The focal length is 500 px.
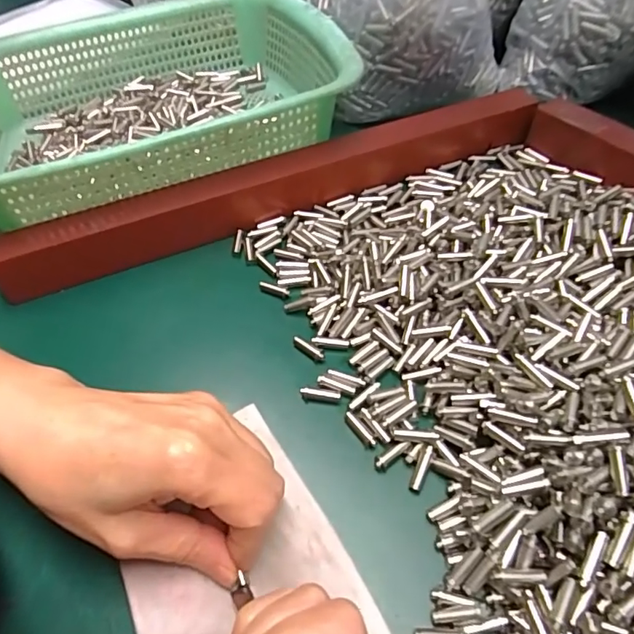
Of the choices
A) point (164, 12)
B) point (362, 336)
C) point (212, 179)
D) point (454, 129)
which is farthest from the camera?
point (164, 12)

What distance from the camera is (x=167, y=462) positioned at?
0.184 metres

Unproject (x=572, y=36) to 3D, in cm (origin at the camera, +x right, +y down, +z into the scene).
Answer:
(19.4, -21.3, 37.1)

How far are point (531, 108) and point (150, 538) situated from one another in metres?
0.374

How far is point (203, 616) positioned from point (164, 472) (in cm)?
7.3

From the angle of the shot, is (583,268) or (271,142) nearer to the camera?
(583,268)

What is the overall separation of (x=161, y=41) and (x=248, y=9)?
0.085 m

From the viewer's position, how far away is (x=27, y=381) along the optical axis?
8.47 inches

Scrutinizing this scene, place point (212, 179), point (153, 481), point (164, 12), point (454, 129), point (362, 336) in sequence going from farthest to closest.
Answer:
point (164, 12), point (454, 129), point (212, 179), point (362, 336), point (153, 481)

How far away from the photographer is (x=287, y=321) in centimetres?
30.8

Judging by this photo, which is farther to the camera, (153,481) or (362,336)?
(362,336)

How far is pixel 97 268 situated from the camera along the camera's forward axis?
0.320 m

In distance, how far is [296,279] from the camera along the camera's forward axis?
0.318m

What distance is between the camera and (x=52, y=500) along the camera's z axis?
0.628 feet

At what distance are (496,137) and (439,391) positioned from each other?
23.1cm

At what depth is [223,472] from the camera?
191 millimetres

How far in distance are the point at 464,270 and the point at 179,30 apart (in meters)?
0.342

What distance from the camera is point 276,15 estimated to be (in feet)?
1.366

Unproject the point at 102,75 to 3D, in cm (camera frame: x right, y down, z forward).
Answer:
(-19.4, -21.8, 43.0)

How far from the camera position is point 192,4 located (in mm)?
422

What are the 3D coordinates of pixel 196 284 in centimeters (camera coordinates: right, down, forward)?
(-8.1, -2.2, 33.4)

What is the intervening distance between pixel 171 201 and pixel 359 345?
0.152 meters

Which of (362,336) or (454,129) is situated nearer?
(362,336)
